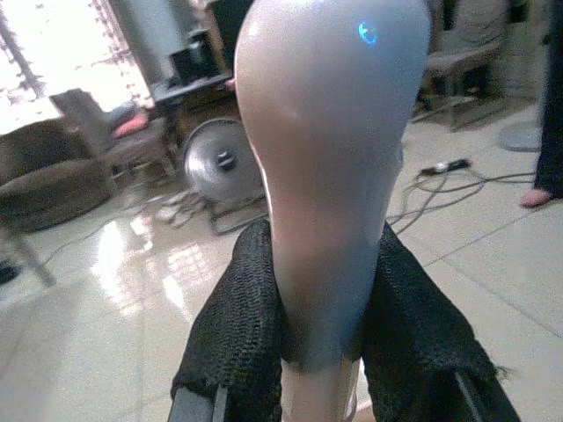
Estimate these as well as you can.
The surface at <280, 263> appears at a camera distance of 6.4 cm.
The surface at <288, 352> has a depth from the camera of 7.5 cm.
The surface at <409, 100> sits 6.0 cm from the camera.
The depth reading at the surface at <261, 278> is 6.6 cm.
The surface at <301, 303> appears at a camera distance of 6.5 cm.
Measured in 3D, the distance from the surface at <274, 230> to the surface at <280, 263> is 0.6 cm.
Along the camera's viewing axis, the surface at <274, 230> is 6.3 cm out.
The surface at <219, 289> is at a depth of 7.2 cm.
